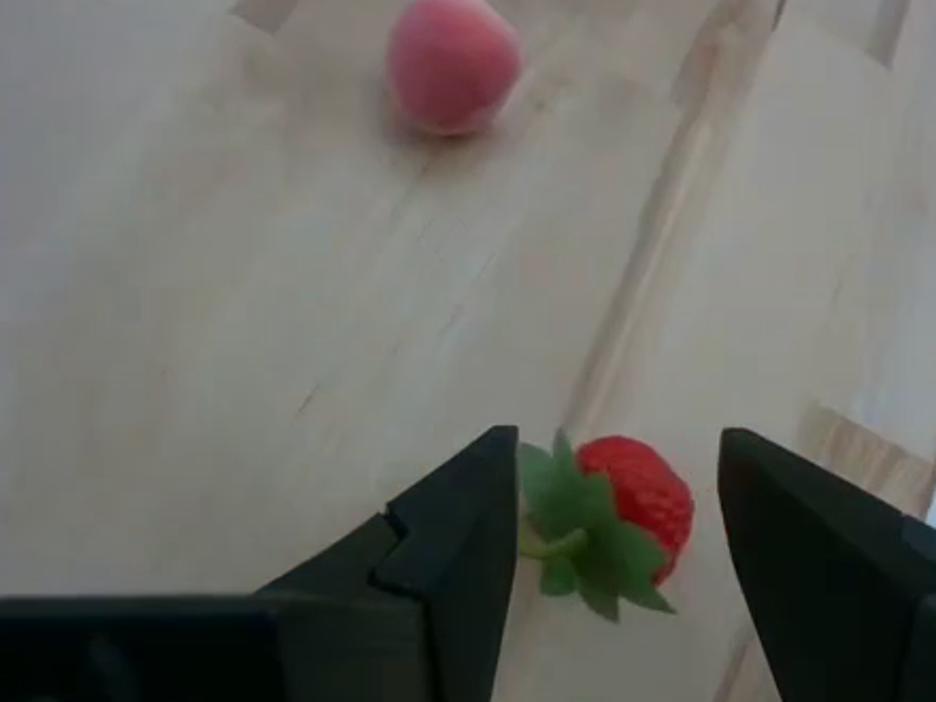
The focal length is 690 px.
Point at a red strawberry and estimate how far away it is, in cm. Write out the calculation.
Position in the image: (637, 505)
Endpoints: (610, 437), (682, 550)
Size in the image = √((682 - 610)² + (550 - 437)²) = 134 px
Physical size ≈ 2.5 cm
Distance from the camera = focal length × physical size / size in the image = 690 × 2.5 / 134 = 12.9 cm
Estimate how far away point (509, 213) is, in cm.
17.0
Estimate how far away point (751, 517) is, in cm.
9.0
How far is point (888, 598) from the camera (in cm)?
6.1
